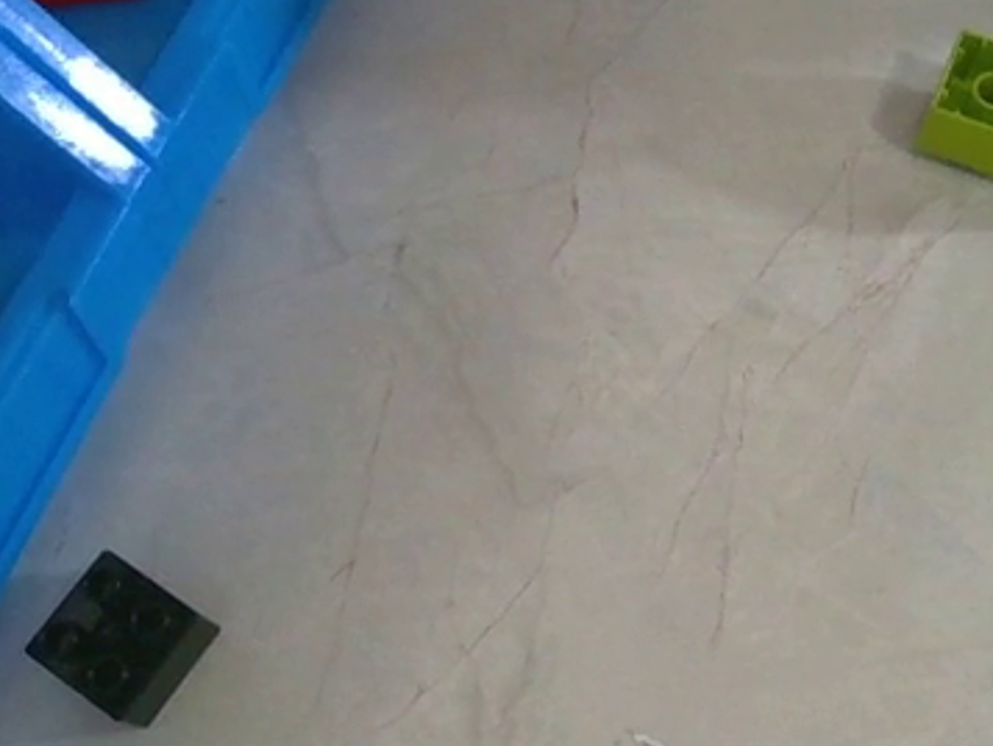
Q: Find the true width of the black cube seen at x=120, y=641.
A: 0.035 m
Q: Give me the depth of the black cube seen at x=120, y=641.
A: 0.268 m
